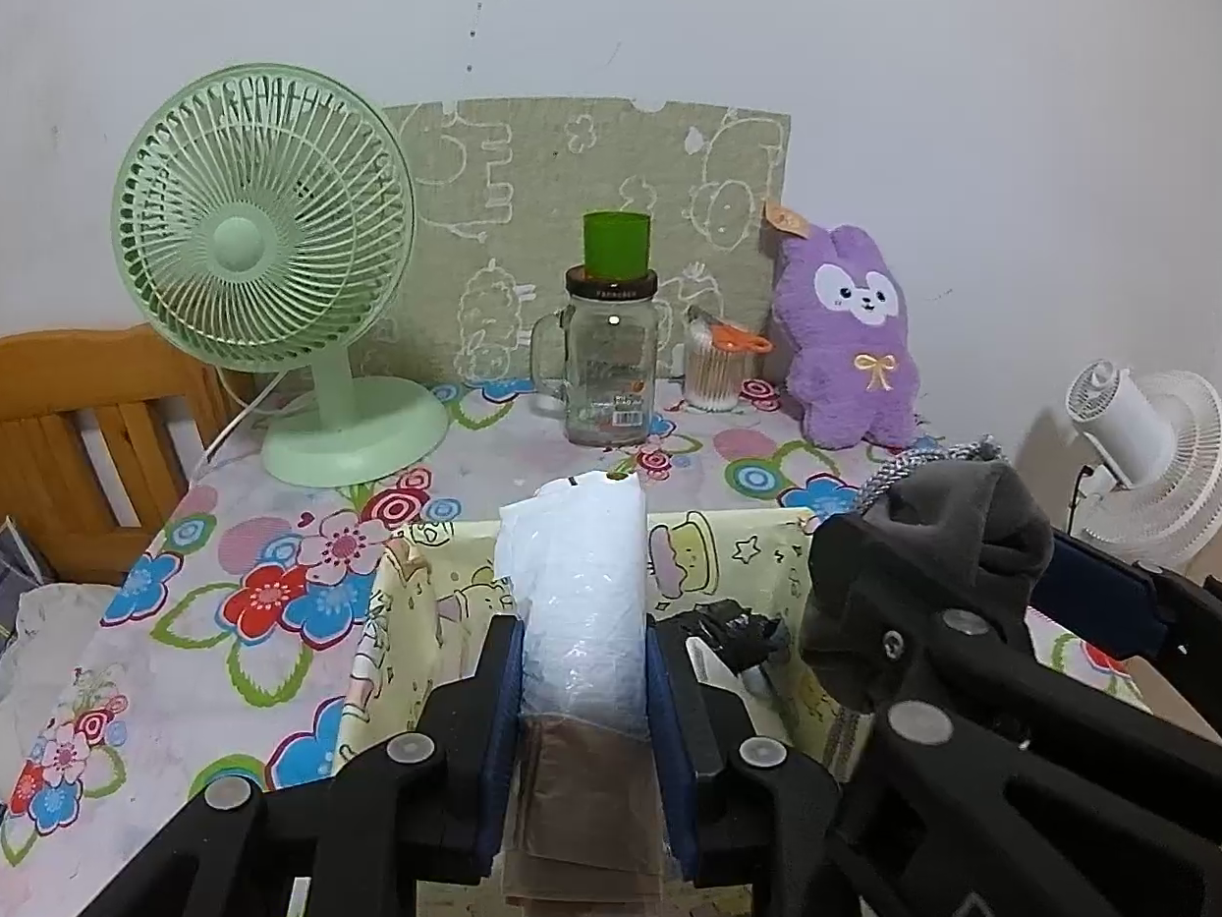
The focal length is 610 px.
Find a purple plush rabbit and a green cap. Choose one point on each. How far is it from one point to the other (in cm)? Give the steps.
Purple plush rabbit: at (853, 383), depth ≈ 49.0 cm
Green cap: at (612, 237), depth ≈ 42.9 cm
Difference in the image plane ≈ 23.7 cm
Depth difference = 49.0 − 42.9 = 6.1 cm
Distance = √(difference in the image plane² + depth difference²) = √(23.7² + 6.1²) = 24.5 cm
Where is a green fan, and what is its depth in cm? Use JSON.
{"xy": [263, 201], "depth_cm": 30.0}
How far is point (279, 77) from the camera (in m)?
0.27
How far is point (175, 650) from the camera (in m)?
0.31
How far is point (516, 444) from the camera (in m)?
0.52
